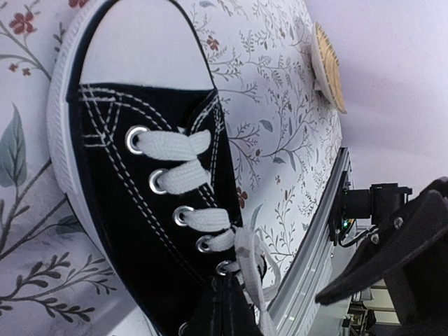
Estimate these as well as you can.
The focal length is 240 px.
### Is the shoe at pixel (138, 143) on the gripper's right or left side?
left

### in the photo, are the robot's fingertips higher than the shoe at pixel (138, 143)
no

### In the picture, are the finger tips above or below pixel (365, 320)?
above

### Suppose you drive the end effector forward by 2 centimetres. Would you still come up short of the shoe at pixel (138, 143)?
no

